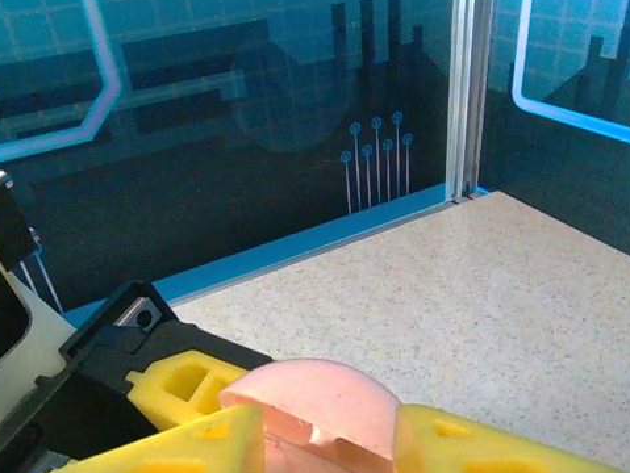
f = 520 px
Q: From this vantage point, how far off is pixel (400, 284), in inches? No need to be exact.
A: I'd say 25 in.
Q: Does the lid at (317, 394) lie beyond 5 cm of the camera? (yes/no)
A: Yes
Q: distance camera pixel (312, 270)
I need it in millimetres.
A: Depth: 677 mm.
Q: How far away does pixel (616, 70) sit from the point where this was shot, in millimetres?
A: Depth: 597 mm.
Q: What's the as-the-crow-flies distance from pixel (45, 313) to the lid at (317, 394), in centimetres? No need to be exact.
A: It comes to 10 cm.
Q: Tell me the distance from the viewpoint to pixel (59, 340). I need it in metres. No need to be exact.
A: Estimated at 0.16 m.
